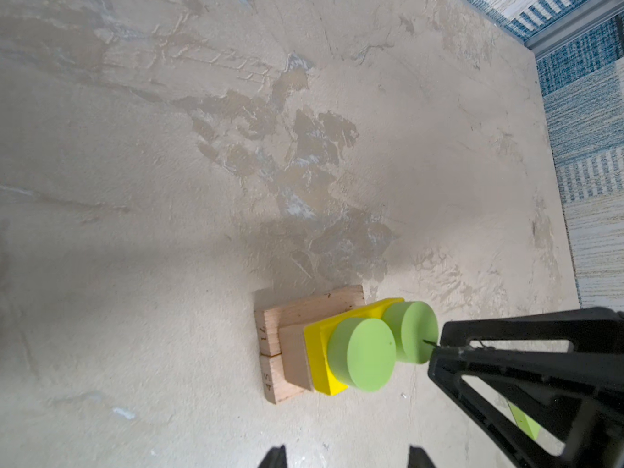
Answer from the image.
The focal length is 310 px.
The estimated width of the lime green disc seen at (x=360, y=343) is 3.3 centimetres.
